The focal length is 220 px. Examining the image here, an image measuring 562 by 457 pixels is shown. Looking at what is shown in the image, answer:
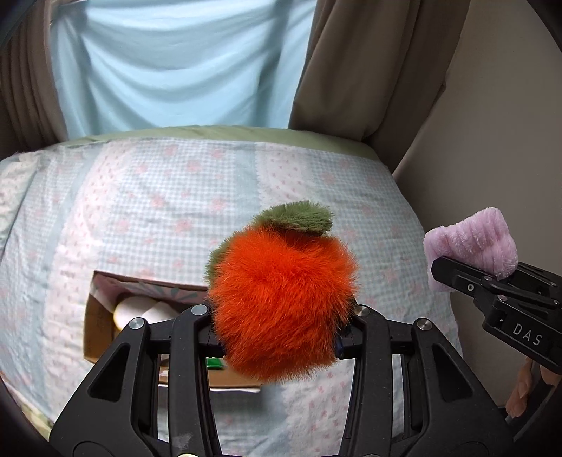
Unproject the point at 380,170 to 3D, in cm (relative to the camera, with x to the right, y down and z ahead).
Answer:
(43.2, -20.9, 85.7)

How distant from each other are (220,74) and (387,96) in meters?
0.649

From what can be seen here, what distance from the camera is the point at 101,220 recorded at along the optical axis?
18.40 inches

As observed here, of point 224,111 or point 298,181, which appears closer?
point 298,181

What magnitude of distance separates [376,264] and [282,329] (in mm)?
586

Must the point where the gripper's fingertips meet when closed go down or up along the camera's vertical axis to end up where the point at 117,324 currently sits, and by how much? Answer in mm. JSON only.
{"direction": "down", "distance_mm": 186}

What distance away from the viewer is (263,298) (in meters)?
0.072

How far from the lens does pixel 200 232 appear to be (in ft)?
1.736

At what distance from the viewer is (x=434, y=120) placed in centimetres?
67.0

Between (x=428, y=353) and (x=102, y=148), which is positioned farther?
(x=102, y=148)

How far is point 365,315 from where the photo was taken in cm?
7.5

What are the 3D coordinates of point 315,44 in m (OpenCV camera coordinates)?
(0.111, -0.556, 0.520)

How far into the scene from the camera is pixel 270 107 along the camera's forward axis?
2.763ft

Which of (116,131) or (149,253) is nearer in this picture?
(149,253)

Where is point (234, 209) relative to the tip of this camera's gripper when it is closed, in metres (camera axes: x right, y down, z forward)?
(-0.130, -0.060, 0.466)

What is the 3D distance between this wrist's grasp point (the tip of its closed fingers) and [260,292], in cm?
5.8

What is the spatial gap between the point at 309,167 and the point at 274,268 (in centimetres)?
72.9

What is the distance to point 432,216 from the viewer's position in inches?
28.74

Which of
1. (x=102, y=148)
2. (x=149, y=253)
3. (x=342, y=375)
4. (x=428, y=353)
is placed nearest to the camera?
(x=428, y=353)

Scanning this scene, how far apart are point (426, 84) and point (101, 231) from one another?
1218 millimetres

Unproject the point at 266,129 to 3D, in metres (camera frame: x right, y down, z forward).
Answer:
(-0.059, -0.355, 0.811)

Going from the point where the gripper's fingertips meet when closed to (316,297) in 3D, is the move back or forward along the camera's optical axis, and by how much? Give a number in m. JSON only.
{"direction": "back", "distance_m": 0.057}

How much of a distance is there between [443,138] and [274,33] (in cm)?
77.6

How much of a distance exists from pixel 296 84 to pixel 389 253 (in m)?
0.702

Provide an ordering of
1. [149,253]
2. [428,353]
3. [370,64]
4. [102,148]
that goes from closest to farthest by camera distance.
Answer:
[428,353] → [149,253] → [370,64] → [102,148]

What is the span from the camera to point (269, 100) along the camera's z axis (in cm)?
83.9

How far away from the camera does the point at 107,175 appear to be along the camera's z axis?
22.12 inches
